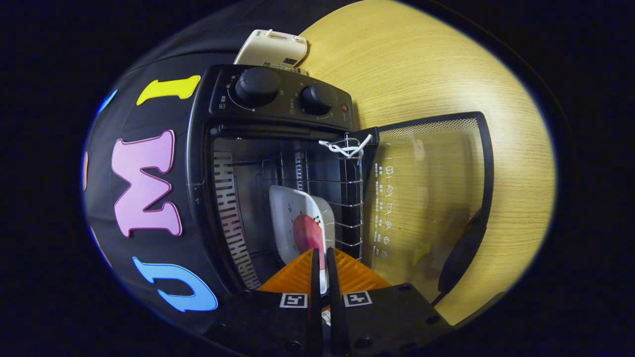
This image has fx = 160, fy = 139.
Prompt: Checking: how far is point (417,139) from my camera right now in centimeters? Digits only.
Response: 14.3

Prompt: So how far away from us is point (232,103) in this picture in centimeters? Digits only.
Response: 8.6

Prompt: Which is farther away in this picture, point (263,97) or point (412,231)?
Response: point (412,231)

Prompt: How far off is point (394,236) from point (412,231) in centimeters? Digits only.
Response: 2.7

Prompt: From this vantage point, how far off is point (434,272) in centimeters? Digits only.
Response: 13.5

